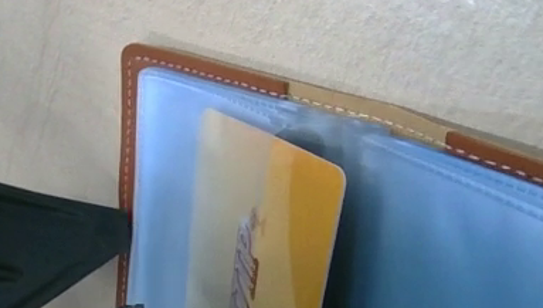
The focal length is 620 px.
Please determine how far apart the surface at (262, 175) and the surface at (321, 237) are. (in millimetres) Tell me briefly.
My estimate is 20 mm.
Please determine how far apart the surface at (379, 301) and the surface at (260, 114) are. (in millimetres) Tell me briefly.
My estimate is 48 mm.
Please determine how far apart the surface at (61, 102) and the surface at (132, 240) are. (in millimetres) Tell me briefly.
My estimate is 66 mm.
